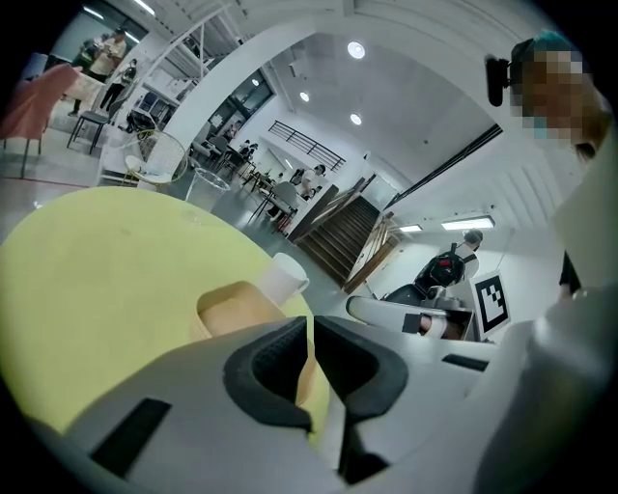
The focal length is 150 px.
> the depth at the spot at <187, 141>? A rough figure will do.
0.92 meters.
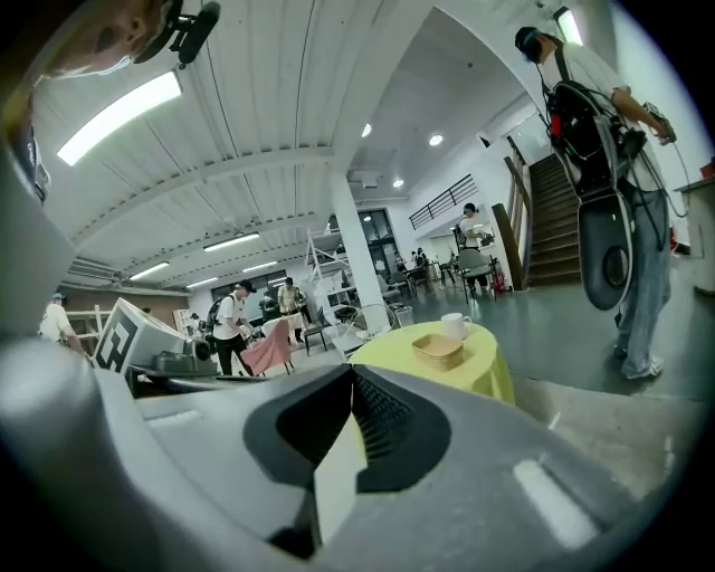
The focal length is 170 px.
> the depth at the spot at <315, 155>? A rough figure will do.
1.79 meters.
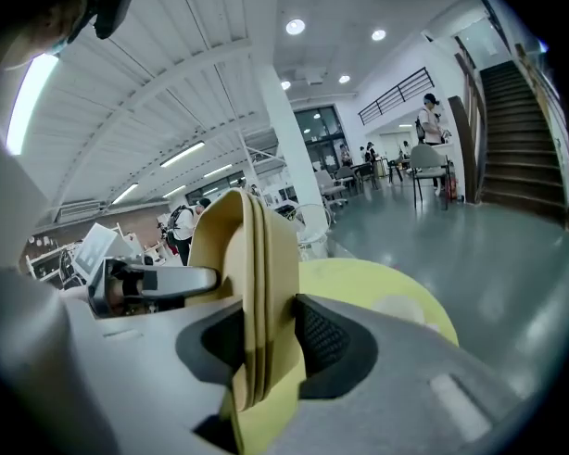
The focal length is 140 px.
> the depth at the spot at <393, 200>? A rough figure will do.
2.16 meters.
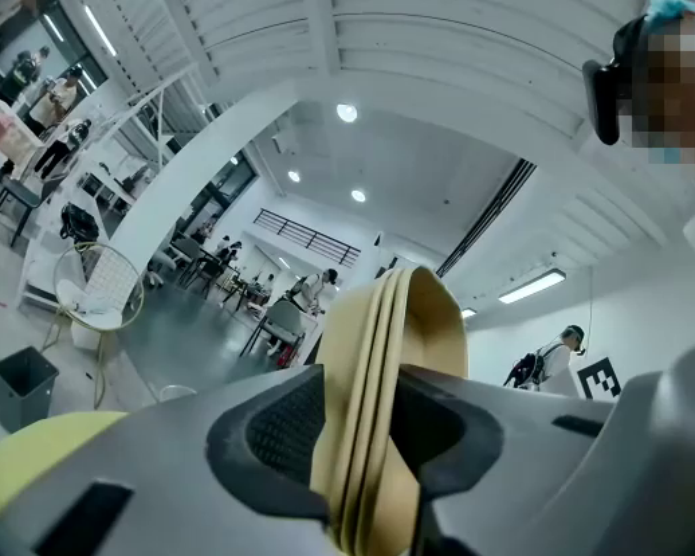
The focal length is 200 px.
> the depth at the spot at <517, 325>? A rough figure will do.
2.68 meters.
